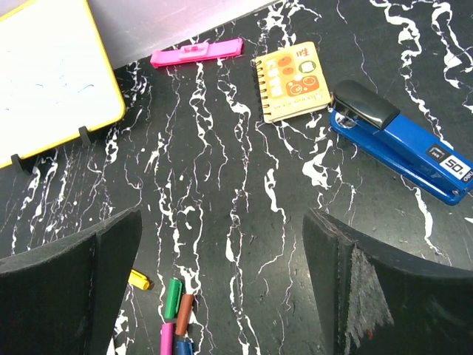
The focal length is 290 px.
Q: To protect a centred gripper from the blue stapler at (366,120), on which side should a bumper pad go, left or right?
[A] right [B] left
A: A
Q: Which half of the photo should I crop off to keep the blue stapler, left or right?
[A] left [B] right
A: A
